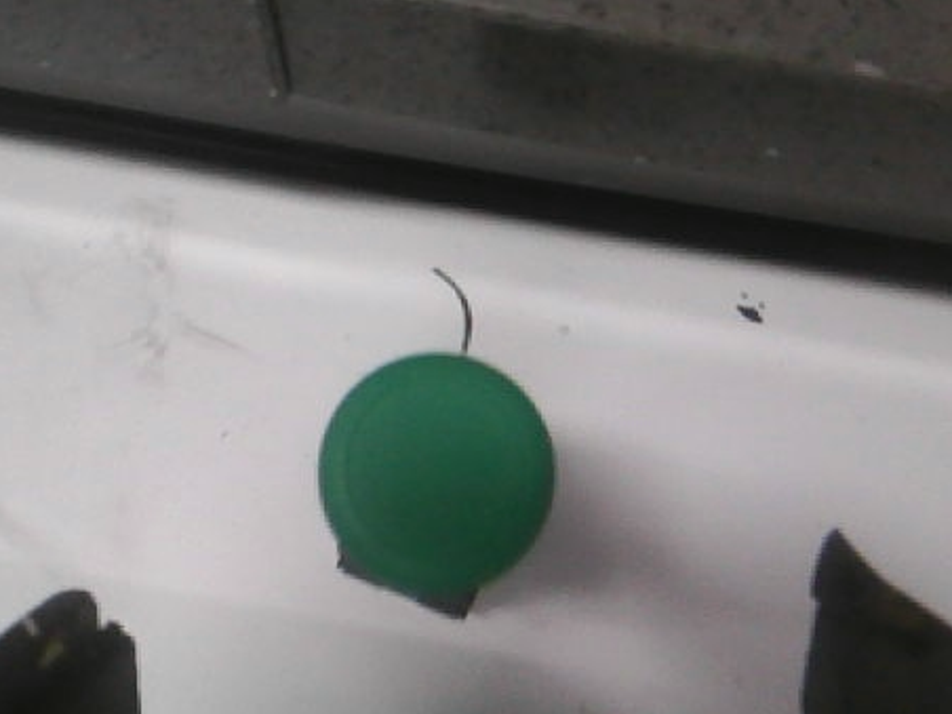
**Question:** how much to nudge the hand left or right for the green button
Reply in plain English.
**Answer:** Just about 0.2 inches left.

**Question:** What's the remaining forward stroke to the green button? Reply in plain English.
**Answer:** 2.1 inches or so.

